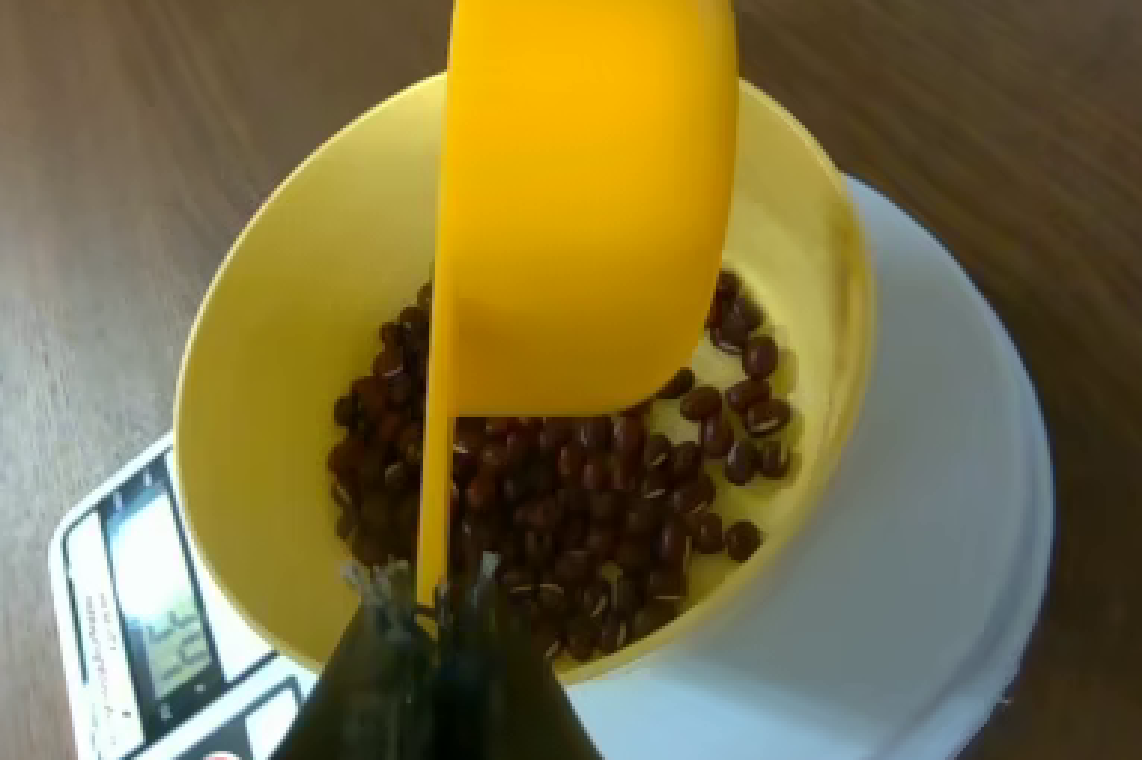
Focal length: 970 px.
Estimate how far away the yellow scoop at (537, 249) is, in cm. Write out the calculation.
Real size: about 3.4 cm
Opposite edges: (438, 242), (717, 263)
Size in the image = sqrt((717 - 438)^2 + (263 - 242)^2) = 280 px
Distance = focal length * real size / size in the image = 970 * 3.4 / 280 = 11.8 cm
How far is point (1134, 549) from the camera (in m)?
0.18
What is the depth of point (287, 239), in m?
0.20
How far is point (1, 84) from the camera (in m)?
0.43
